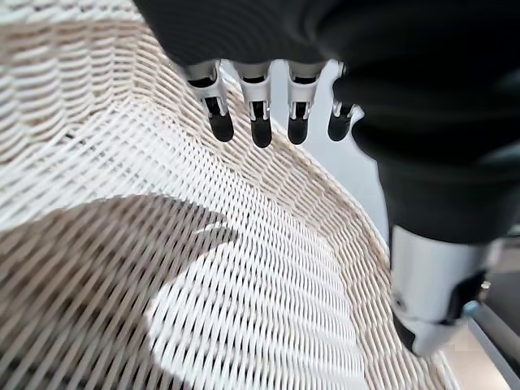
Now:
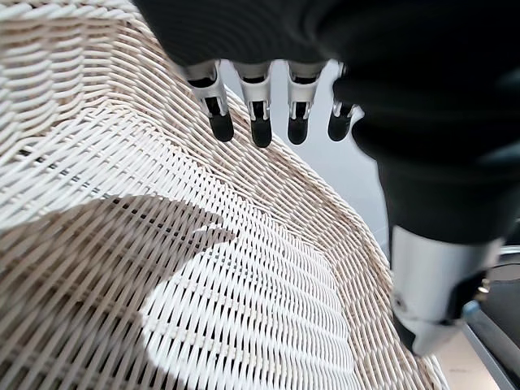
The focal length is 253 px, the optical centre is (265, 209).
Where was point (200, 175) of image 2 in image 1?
[212, 163]
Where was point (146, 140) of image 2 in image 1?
[166, 130]
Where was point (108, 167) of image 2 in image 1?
[135, 152]
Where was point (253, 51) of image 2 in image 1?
on the gripper
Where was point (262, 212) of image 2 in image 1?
[269, 199]
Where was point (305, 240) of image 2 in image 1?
[308, 226]
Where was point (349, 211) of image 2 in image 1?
[350, 199]
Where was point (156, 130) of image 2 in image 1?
[173, 122]
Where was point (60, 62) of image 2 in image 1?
[95, 58]
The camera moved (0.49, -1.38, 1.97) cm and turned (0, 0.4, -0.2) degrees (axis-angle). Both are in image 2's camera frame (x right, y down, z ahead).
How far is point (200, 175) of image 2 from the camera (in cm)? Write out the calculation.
In image 1: (212, 163)
Lens distortion: small
With the camera's turn undone = (212, 163) rotated by (0, -0.4, 0.2) degrees = (210, 163)
Disparity in y = 163 - 175 = -12 px
Pixels from centre = 163 - 209 = -46 px
Depth = (focal length * move down - pixels from centre * move ahead) / disparity = (253 * (-1.38) - (-46) * 1.97) / (-12) = (-349.14 - (-90.62)) / (-12) = -258.52 / (-12) = 21.5 cm
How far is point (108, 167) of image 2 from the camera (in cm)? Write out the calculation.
In image 1: (135, 152)
Lens distortion: small
With the camera's turn undone = (135, 152) rotated by (0, -0.4, 0.2) degrees = (133, 151)
Disparity in x = 133 - 108 = 25 px
Pixels from centre = 133 - 265 = -132 px
Depth = (focal length * move right - pixels from centre * move ahead) / disparity = (253 * 0.49 - (-132) * 1.97) / 25 = (123.97 - (-260.04)) / 25 = 384.01 / 25 = 15.4 cm
